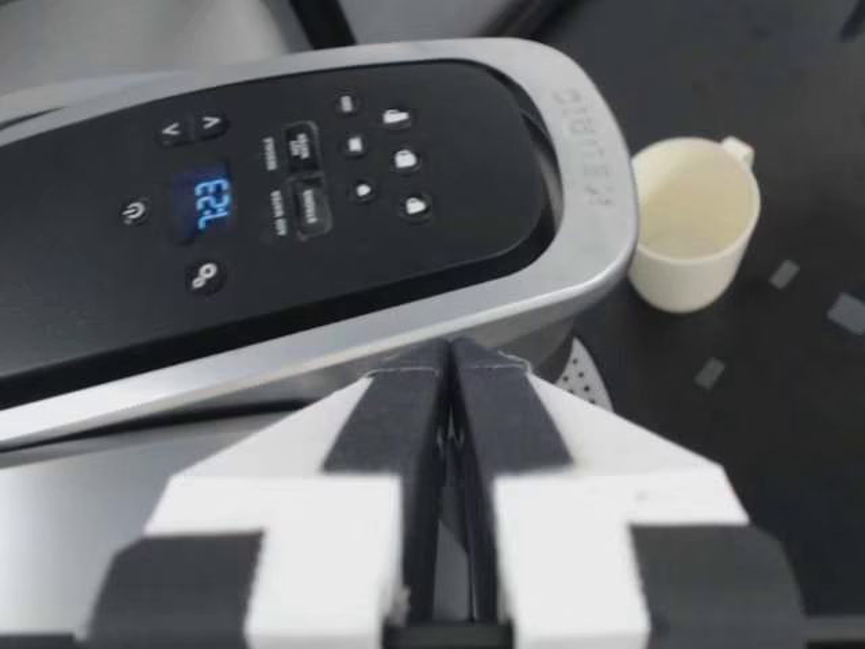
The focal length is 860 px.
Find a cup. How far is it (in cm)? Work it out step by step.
Position in the image: (698, 189)
Opposite edges: (693, 310), (697, 139)
Size in pixels = √((697 − 693)² + (310 − 139)²) = 171 px
Actual size ≈ 10.2 cm
Depth = focal length × actual size ÷ size in pixels = 860 × 10.2 ÷ 171 = 51.3 cm
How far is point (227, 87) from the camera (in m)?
0.262
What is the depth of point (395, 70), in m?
0.260
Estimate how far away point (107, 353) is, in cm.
22.8
